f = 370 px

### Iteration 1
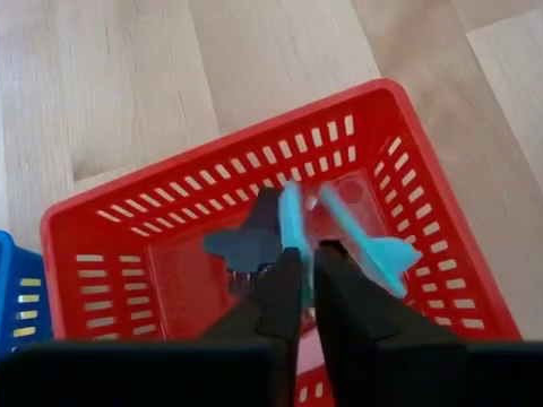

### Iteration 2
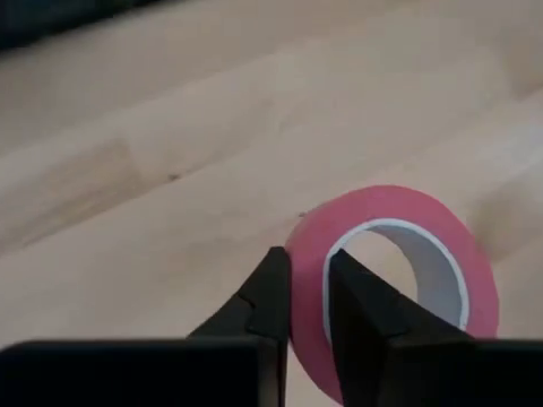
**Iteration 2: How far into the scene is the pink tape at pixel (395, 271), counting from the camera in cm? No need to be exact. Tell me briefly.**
Around 23 centimeters.

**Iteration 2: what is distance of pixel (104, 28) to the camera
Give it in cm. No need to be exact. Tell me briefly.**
Close to 20 centimeters.

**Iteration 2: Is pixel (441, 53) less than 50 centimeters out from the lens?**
yes

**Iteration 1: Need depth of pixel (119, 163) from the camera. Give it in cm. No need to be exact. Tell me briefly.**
Looks like 21 centimeters.

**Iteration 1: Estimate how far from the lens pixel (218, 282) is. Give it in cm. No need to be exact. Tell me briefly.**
Somewhere near 18 centimeters.

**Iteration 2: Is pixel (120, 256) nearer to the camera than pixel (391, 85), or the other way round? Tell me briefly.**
Closer: pixel (120, 256)

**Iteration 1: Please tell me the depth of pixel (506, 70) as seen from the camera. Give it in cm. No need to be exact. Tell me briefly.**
Roughly 18 centimeters from the viewpoint.

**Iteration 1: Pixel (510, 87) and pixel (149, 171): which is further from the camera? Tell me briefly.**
Pixel (510, 87) lies farther out.

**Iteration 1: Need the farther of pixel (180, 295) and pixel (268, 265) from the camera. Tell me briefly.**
That's pixel (180, 295).

